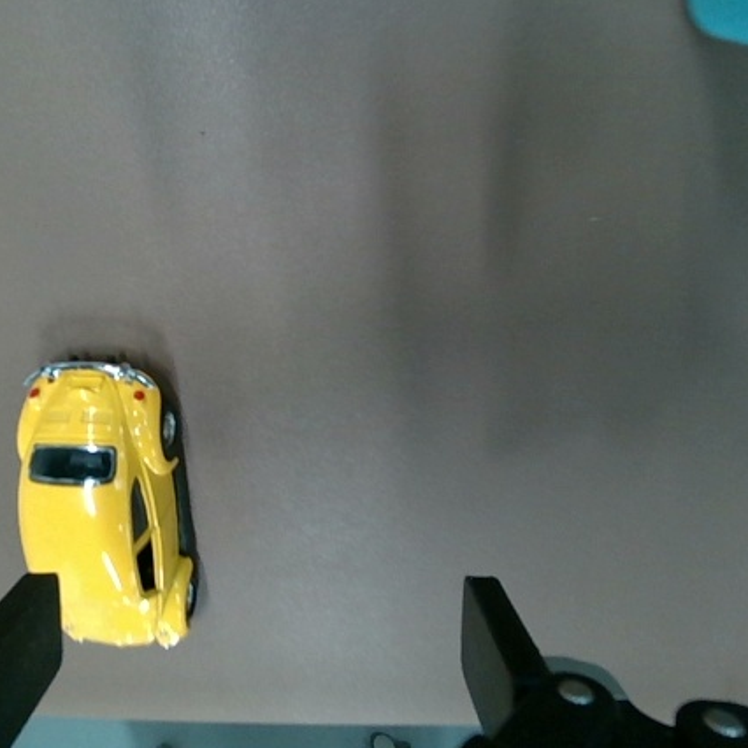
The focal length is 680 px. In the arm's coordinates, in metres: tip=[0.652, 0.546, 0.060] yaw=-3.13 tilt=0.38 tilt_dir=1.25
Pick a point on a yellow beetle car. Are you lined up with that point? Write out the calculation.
Yellow beetle car: pixel (104, 520)
Where the gripper would land: (299, 445)
Gap right in the picture ≈ -0.052 m
Gap up in the picture ≈ -0.005 m
Picture right, in the arm's axes = (cos(yaw), sin(yaw)) = (cos(-3.13), sin(-3.13)) = (-1.000, -0.012)
Picture up, in the arm's axes = (-sin(yaw), cos(yaw)) = (0.012, -1.000)
Move = gap right · picture right + gap up · picture up = -0.052 · (-1.000, -0.012) + (-0.005) · (0.012, -1.000) = (0.052, 0.006) m
Goal = tip + move = (0.652, 0.546) + (0.052, 0.006) = (0.704, 0.552) m
Distance to move = √(0.052² + 0.006²) = 0.052 m
Lined up (within 0.02 m)? 0.052 ≥ 0.02, so no
